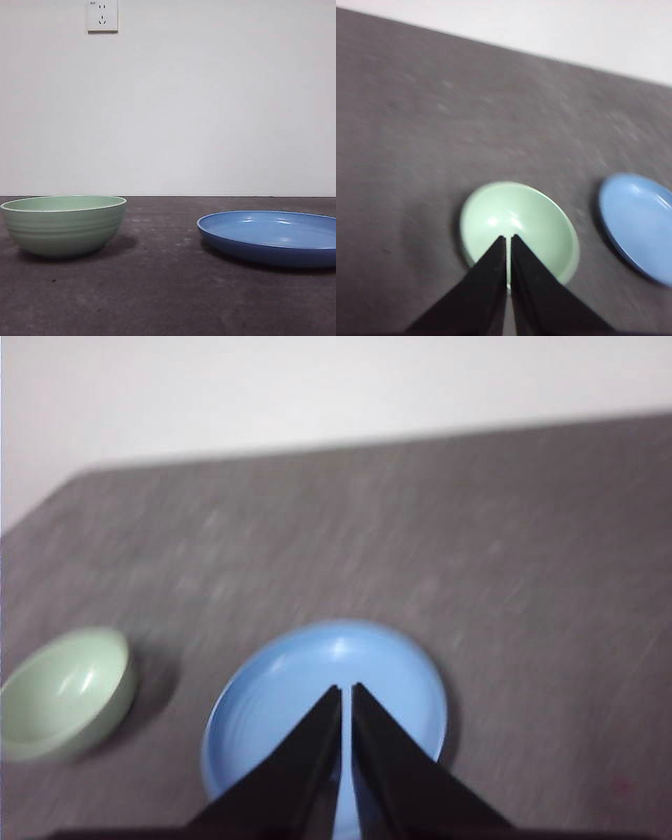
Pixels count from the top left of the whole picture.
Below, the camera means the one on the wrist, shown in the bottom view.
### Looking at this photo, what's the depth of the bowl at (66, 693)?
507 mm

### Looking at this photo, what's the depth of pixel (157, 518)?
760 mm

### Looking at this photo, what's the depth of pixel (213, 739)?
402 mm

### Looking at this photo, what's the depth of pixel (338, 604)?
516 mm

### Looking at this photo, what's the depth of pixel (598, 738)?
349 mm

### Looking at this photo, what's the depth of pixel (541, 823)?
317 mm

